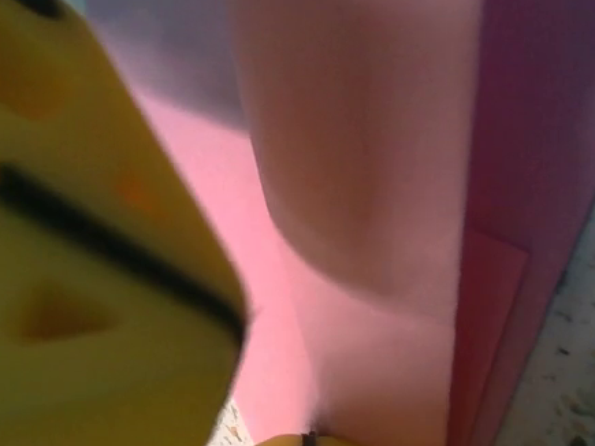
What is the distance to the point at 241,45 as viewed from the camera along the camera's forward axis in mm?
80

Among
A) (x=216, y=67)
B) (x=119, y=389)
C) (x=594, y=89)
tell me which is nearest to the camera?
(x=119, y=389)

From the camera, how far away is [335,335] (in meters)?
0.080

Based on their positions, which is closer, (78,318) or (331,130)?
(78,318)

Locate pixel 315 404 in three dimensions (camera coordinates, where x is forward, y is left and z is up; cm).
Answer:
(8.7, -0.3, -3.0)

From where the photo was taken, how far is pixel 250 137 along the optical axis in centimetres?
8.4

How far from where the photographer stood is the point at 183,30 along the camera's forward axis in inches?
3.54

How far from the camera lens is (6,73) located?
0.048m

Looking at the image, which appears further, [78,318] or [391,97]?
[391,97]

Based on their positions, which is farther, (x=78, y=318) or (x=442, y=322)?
(x=442, y=322)

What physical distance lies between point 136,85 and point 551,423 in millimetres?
88

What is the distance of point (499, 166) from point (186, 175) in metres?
0.056

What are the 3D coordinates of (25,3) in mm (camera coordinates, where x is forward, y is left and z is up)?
(50, 24, 20)

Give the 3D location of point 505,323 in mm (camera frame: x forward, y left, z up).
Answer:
(64, -25, -12)

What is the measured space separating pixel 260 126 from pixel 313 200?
1.4 centimetres

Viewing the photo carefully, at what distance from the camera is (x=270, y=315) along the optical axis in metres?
0.090

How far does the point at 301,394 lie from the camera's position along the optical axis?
8.9 cm

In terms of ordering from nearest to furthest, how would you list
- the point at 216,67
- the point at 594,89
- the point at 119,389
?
the point at 119,389, the point at 594,89, the point at 216,67

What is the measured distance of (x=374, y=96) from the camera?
0.066m

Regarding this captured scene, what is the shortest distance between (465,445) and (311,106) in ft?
0.166

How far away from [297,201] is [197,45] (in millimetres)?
31

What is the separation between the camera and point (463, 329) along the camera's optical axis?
6.7 cm
